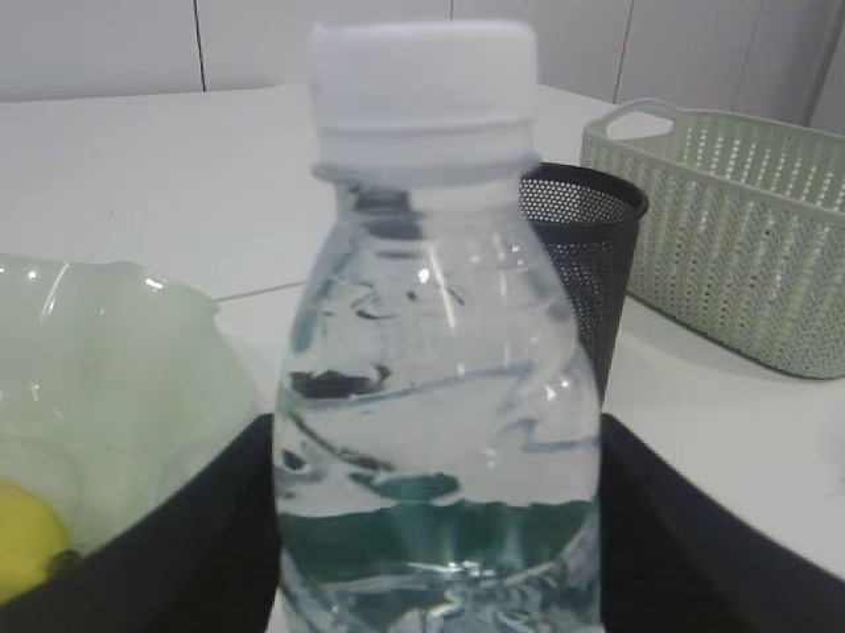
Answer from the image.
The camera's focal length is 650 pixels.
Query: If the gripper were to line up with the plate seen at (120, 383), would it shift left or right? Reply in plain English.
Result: Looks like left.
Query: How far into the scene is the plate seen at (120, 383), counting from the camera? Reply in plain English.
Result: The depth is 10.6 inches.
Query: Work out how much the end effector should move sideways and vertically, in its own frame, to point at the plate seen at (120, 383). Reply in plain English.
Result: It's 5.0 inches to the left and 2.3 inches down.
